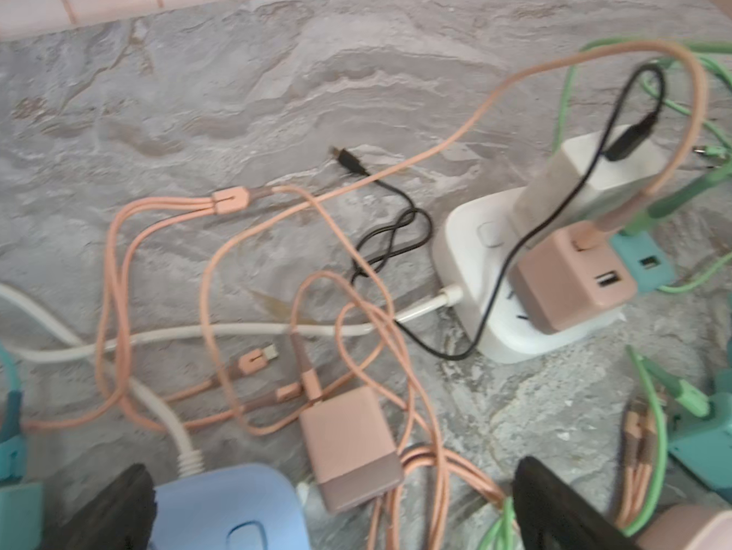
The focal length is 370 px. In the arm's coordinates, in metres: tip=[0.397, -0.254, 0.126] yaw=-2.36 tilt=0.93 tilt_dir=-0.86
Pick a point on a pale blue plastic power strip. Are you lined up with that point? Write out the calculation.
Pale blue plastic power strip: pixel (215, 524)
Going straight down, the gripper lands at: (311, 473)
Gap right in the picture ≈ -0.042 m
Gap up in the picture ≈ -0.018 m
Picture right, in the arm's axes = (cos(yaw), sin(yaw)) = (cos(-2.36), sin(-2.36)) = (-0.710, -0.704)
Picture up, in the arm's axes = (-sin(yaw), cos(yaw)) = (0.704, -0.710)
Move = gap right × picture right + gap up × picture up = -0.042 × (-0.710, -0.704) + (-0.018) × (0.704, -0.710) = (0.017, 0.042) m
Target = tip + move = (0.397, -0.254) + (0.017, 0.042) = (0.414, -0.212) m
Distance to move = √(0.017² + 0.042²) = 0.045 m
Lined up (within 0.02 m)? 0.045 ≥ 0.02, so no
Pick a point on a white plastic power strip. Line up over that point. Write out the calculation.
White plastic power strip: pixel (469, 259)
Going straight down, the gripper lands at: (311, 473)
Gap right in the picture ≈ 0.094 m
Gap up in the picture ≈ 0.107 m
Picture right, in the arm's axes = (cos(yaw), sin(yaw)) = (cos(-2.36), sin(-2.36)) = (-0.710, -0.704)
Picture up, in the arm's axes = (-sin(yaw), cos(yaw)) = (0.704, -0.710)
Move = gap right × picture right + gap up × picture up = 0.094 × (-0.710, -0.704) + 0.107 × (0.704, -0.710) = (0.009, -0.142) m
Target = tip + move = (0.397, -0.254) + (0.009, -0.142) = (0.406, -0.396) m
Distance to move = √(0.009² + (-0.142)²) = 0.142 m
Lined up before the move (within 0.02 m)? 0.142 ≥ 0.02, so no
